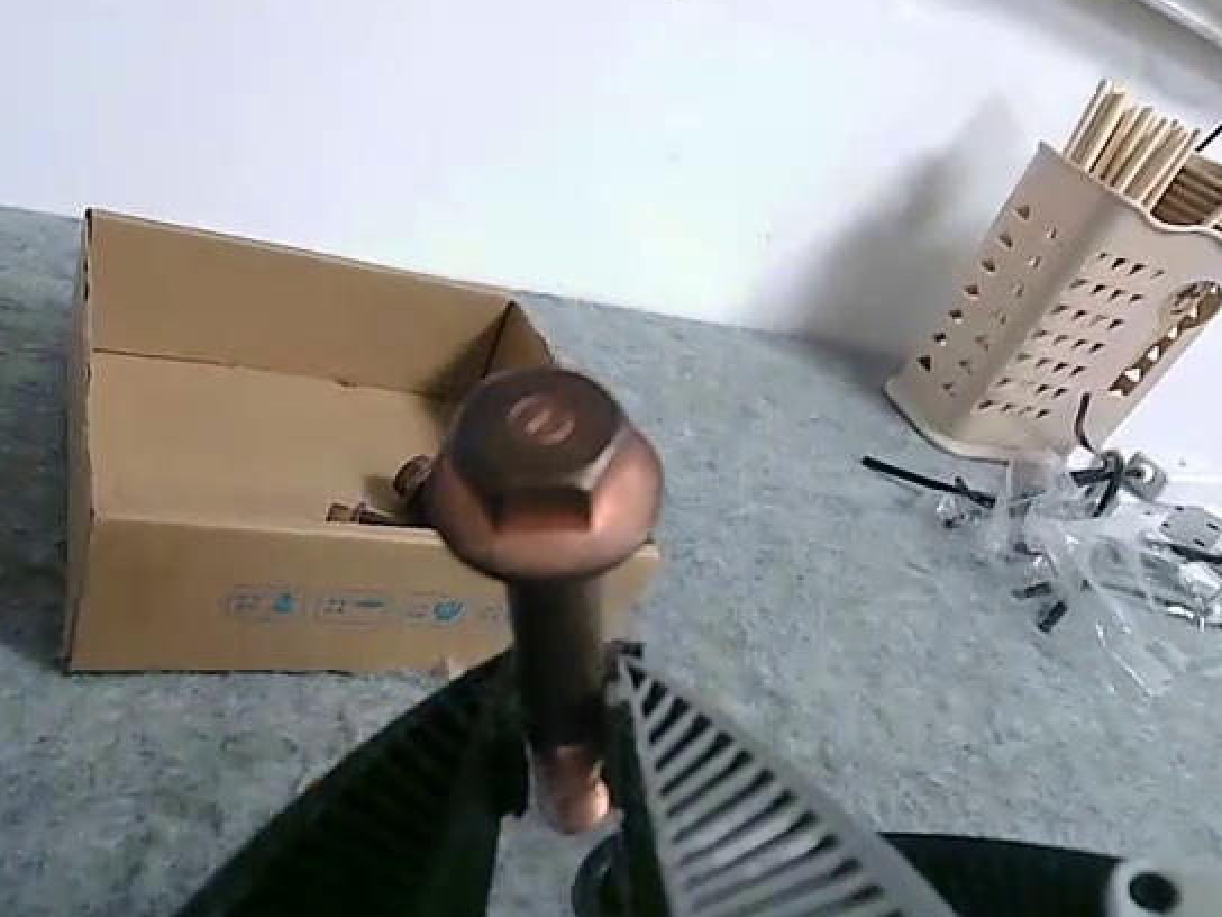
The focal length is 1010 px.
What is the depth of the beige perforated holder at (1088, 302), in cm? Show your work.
Physical size ≈ 14.8 cm
Opposite edges: (989, 457), (1145, 212)
Size in the image = √((1145 − 989)² + (457 − 212)²) = 290 px
Distance = focal length × physical size / size in the image = 1010 × 14.8 / 290 = 51.5 cm
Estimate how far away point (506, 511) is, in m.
0.090
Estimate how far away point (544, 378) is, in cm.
9.2
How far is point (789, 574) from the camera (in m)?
0.405
